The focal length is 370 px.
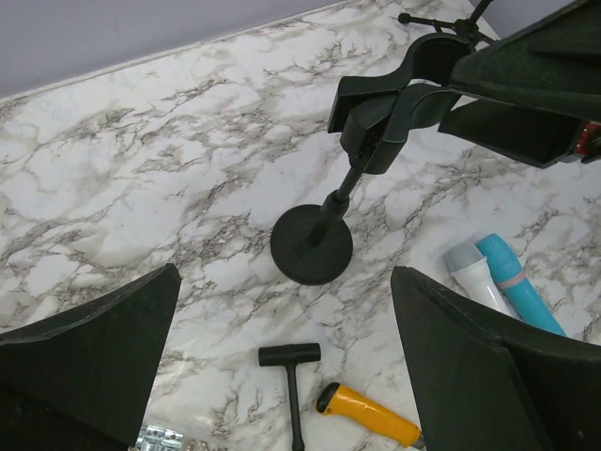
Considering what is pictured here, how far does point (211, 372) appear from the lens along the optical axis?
1.386 ft

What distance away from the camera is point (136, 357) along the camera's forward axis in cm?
11.2

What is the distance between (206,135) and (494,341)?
50.8 centimetres

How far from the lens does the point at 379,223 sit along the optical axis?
523 millimetres

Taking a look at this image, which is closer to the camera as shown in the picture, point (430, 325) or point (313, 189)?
point (430, 325)

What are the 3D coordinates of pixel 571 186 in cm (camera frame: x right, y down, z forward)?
(44.7, -7.3, 60.6)

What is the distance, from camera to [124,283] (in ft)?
1.44

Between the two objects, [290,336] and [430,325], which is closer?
[430,325]

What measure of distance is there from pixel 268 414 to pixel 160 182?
320 millimetres

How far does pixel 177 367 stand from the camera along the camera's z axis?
0.42 m

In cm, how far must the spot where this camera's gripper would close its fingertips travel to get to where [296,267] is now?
32.2

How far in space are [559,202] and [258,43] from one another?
552mm

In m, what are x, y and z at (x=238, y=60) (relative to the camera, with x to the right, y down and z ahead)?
(-0.101, -0.267, 0.577)

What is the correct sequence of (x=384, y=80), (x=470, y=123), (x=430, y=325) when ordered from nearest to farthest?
1. (x=430, y=325)
2. (x=384, y=80)
3. (x=470, y=123)

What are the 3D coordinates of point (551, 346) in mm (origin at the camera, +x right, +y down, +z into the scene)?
(46, 21, 67)

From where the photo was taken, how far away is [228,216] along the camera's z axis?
48.9cm

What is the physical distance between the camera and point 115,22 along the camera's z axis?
0.49 m

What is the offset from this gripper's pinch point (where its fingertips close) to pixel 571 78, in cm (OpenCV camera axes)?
(12.9, -8.8, 1.7)

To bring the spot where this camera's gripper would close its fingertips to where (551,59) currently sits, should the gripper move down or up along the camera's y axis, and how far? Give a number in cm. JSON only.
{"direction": "up", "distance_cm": 9.9}

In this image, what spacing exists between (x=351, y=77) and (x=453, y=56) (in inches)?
2.86

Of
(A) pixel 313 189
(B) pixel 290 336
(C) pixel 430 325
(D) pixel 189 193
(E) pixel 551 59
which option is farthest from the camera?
(A) pixel 313 189

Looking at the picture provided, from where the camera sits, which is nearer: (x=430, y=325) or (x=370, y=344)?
(x=430, y=325)

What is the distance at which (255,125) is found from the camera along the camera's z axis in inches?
21.34

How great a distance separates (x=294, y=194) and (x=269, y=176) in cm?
4.5

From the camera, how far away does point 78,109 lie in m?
0.50

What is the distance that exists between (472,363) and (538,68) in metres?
0.16

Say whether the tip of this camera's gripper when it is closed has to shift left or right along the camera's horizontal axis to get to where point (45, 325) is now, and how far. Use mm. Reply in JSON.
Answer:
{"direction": "left", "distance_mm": 56}
